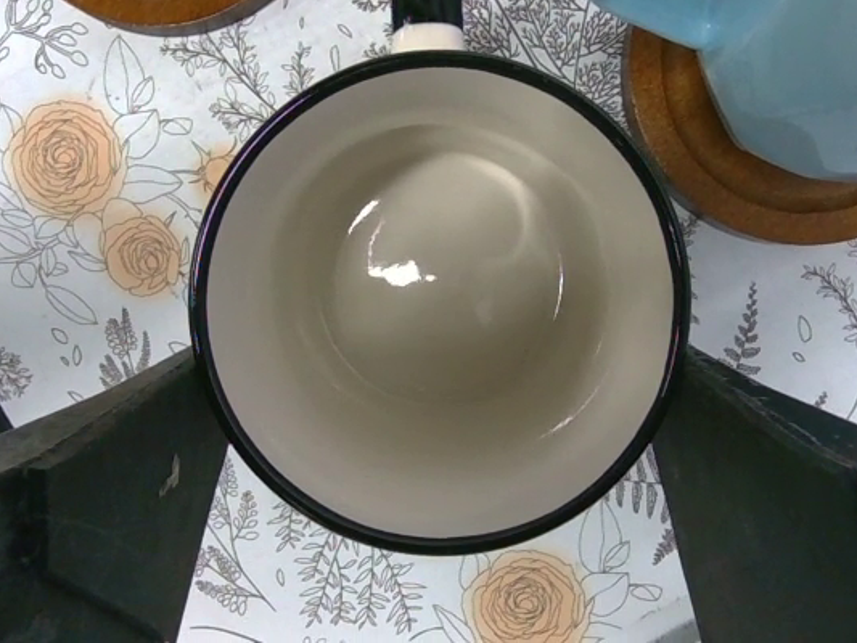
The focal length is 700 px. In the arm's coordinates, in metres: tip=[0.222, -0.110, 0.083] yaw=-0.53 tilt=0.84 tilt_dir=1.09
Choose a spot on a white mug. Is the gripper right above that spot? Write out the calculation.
White mug: pixel (441, 304)
Spot straight below the gripper: (437, 350)
Error right in the picture ≈ 0.001 m
Error up in the picture ≈ 0.010 m
Picture right, in the arm's axes = (cos(yaw), sin(yaw)) = (cos(-0.53), sin(-0.53)) = (0.863, -0.506)
Picture up, in the arm's axes = (-sin(yaw), cos(yaw)) = (0.506, 0.863)
Move = error right × picture right + error up × picture up = 0.001 × (0.863, -0.506) + 0.010 × (0.506, 0.863) = (0.006, 0.008) m
Target = tip + move = (0.222, -0.110) + (0.006, 0.008) = (0.228, -0.102) m
Length of the move = √(0.006² + 0.008²) = 0.010 m
Lined up (within 0.02 m)? 0.010 < 0.02, so yes
